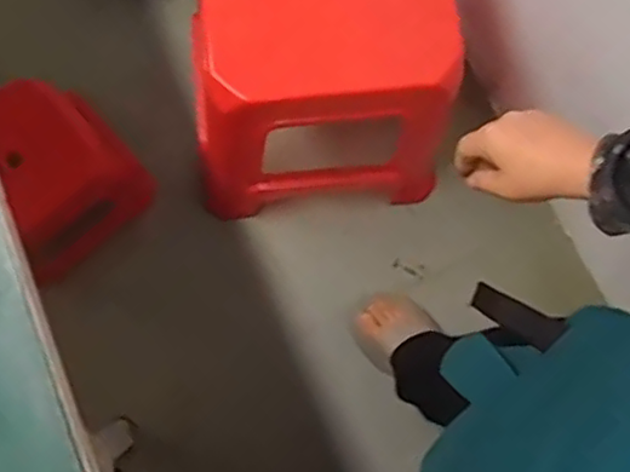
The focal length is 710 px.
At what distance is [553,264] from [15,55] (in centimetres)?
99.1

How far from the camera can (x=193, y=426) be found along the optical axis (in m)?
1.260

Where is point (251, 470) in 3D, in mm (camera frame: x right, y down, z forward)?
(-111, 385, 1261)

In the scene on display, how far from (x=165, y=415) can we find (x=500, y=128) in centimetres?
91.0

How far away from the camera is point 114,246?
4.018 feet

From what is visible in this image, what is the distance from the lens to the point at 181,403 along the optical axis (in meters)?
1.261

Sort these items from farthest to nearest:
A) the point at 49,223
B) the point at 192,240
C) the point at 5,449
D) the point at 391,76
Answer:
the point at 192,240 > the point at 49,223 > the point at 391,76 > the point at 5,449

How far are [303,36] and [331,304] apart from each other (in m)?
0.613

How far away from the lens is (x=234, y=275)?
50.44 inches

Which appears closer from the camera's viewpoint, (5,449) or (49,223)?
(5,449)

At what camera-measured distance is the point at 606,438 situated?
280 millimetres

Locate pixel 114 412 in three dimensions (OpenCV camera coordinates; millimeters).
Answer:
(-342, 291, 1236)

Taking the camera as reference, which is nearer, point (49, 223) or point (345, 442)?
point (49, 223)

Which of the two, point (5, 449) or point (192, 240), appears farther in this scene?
point (192, 240)

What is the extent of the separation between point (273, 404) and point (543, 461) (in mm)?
1009

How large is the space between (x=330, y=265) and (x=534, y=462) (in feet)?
3.270

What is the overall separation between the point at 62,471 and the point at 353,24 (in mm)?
555

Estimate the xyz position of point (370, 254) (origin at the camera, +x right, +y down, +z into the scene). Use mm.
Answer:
(98, 28, 1321)

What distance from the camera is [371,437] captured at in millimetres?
1267

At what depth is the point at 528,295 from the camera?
131.7 centimetres

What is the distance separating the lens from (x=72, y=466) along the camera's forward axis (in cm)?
47.9

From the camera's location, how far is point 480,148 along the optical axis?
21.39 inches

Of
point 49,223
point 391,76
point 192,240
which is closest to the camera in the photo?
point 391,76
